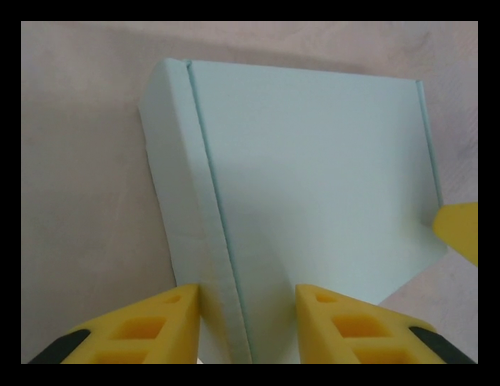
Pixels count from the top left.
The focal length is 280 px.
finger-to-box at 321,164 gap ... 6 centimetres.
